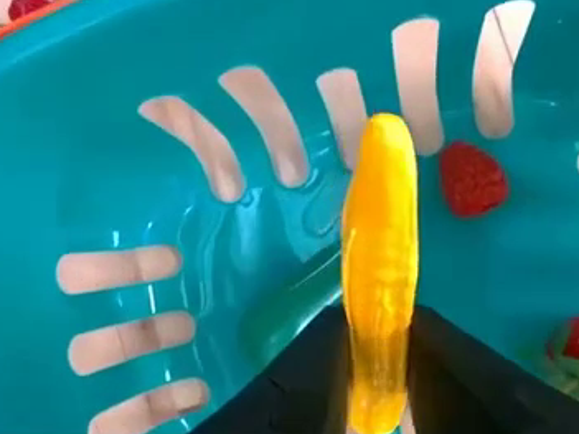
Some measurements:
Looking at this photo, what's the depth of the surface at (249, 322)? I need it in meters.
Roughly 0.209 m from the viewpoint.
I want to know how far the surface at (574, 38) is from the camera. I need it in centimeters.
Maybe 15.1 cm.
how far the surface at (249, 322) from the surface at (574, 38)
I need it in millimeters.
Best guess: 147 mm.
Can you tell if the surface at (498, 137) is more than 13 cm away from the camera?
yes
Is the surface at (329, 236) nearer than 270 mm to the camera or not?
yes
